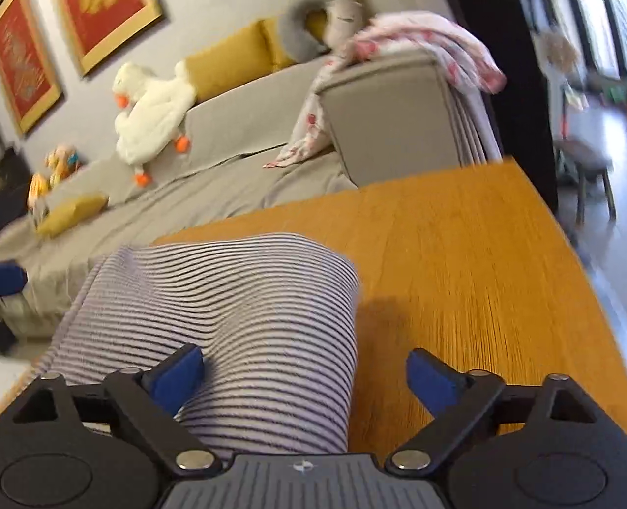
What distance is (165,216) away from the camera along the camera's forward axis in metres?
1.003

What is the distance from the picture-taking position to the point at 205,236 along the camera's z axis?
1.549 feet

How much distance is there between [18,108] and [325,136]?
242.6cm

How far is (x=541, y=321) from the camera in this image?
0.168 meters

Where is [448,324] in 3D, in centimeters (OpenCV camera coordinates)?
(7.7, 3.9, 19.5)

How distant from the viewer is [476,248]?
9.74 inches

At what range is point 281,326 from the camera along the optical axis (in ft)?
0.401

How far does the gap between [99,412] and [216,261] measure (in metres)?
0.096

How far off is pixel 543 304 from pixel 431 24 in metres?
0.723

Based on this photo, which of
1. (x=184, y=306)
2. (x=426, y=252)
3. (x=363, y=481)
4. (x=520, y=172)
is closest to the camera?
(x=363, y=481)

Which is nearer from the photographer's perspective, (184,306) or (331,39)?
(184,306)

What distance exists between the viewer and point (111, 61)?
4.998ft

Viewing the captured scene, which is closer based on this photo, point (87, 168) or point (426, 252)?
point (426, 252)

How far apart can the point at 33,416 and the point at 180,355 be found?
5.2cm

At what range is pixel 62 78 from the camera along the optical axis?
1.624 m

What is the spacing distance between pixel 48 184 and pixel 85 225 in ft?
3.224

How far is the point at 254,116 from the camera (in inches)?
51.11

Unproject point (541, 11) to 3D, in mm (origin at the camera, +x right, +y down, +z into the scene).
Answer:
(2026, -2162, 2221)

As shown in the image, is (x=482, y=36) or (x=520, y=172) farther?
(x=482, y=36)

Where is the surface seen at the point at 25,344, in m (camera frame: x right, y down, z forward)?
(-1.701, 0.521, 1.625)

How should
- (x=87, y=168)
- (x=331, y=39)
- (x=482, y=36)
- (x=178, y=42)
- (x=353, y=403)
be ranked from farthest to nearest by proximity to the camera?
(x=87, y=168)
(x=178, y=42)
(x=331, y=39)
(x=482, y=36)
(x=353, y=403)

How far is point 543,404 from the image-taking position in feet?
0.219

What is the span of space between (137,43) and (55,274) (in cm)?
117.8
